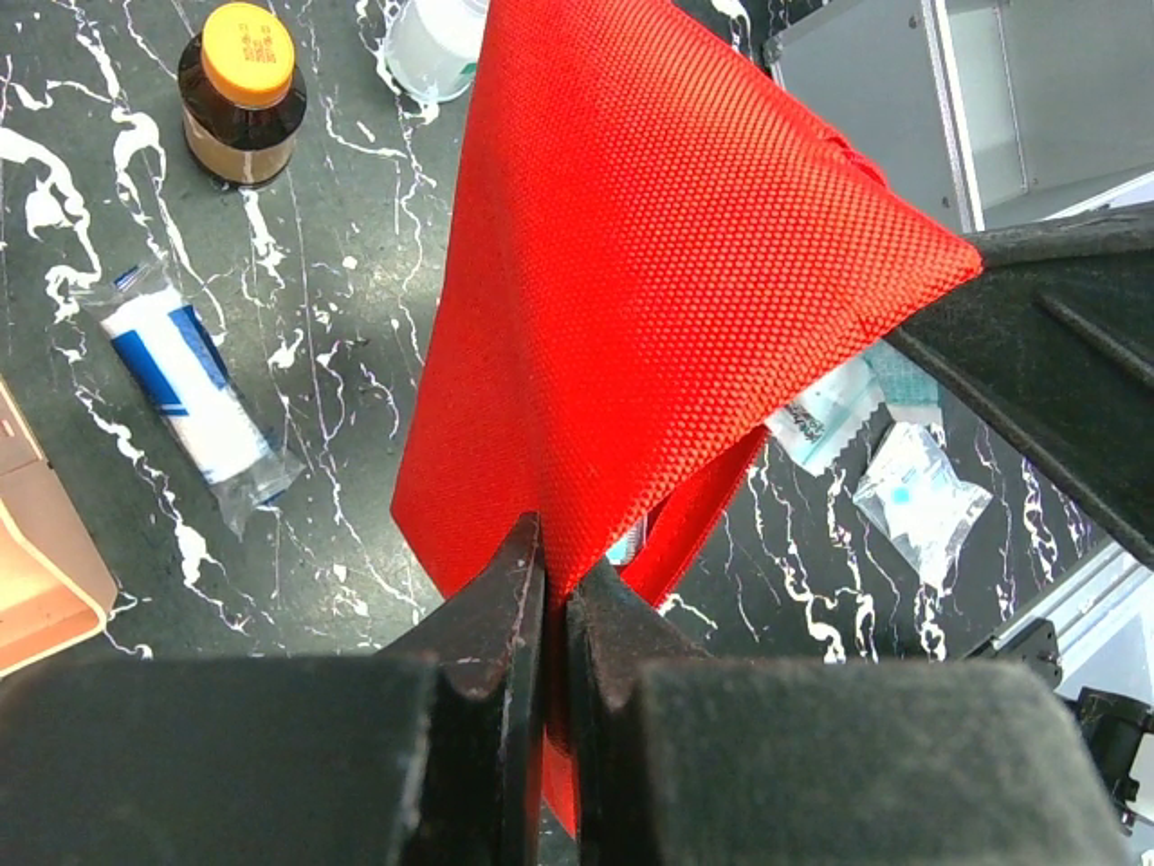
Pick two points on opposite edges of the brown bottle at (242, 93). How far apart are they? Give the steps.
Physical span ≈ 4.3 cm
Opposite edges: (183, 101), (304, 85)
Span in pixels = √((304 − 183)² + (101 − 85)²) = 122 px
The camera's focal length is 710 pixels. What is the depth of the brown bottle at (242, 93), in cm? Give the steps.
Depth = focal length × physical span ÷ span in pixels = 710 × 4.3 ÷ 122 = 25.0 cm
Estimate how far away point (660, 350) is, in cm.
10.9
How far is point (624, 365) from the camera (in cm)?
11.1
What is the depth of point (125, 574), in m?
0.312
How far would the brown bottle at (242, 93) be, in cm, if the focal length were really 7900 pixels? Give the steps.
Depth = focal length × physical span ÷ span in pixels = 7900 × 4.3 ÷ 122 = 278.4 cm
